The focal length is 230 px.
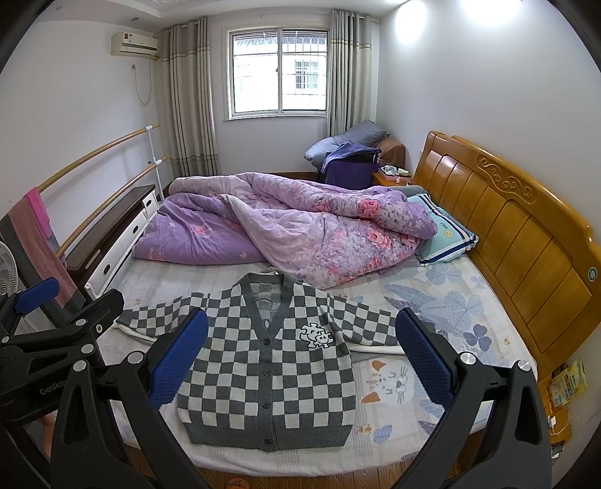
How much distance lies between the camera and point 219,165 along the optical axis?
125.55 inches

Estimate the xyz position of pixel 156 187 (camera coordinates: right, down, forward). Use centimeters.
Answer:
(-189.5, -74.9, 251.3)

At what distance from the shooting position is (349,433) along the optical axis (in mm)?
492

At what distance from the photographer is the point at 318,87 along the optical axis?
2756 mm

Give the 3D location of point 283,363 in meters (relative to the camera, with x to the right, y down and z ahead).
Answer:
(-0.063, 0.392, 0.691)

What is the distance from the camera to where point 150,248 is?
3.520 ft

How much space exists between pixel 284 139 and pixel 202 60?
1734 millimetres

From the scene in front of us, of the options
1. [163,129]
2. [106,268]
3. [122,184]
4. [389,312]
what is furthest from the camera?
[163,129]

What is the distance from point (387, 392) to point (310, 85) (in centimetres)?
349.7

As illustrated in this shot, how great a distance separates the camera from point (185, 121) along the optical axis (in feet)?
8.83

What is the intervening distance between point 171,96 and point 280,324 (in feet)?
11.16

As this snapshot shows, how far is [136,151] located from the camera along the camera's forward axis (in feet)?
6.80

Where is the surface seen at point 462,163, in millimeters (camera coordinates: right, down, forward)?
(1091, -557, 1221)

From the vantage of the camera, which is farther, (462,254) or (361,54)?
(361,54)

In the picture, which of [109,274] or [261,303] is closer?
[261,303]

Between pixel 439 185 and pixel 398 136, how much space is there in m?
1.24

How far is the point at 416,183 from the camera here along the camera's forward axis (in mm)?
1737

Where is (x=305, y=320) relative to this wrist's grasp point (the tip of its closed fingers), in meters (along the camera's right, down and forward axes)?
(0.012, 0.245, 0.707)

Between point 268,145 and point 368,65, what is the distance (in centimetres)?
192.2

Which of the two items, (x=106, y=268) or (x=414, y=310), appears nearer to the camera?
(x=414, y=310)

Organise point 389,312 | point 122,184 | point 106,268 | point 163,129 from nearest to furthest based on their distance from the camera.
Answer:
point 389,312 < point 106,268 < point 122,184 < point 163,129

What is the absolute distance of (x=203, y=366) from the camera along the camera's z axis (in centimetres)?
64.9

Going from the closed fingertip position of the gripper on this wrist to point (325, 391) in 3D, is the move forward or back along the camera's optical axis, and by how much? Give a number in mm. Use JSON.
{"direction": "forward", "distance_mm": 478}

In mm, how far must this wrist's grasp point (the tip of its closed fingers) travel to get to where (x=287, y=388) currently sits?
640

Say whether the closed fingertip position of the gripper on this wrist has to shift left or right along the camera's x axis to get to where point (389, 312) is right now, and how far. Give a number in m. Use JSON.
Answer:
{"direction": "right", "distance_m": 0.358}

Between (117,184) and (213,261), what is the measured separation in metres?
1.88

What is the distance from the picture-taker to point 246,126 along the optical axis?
2949 millimetres
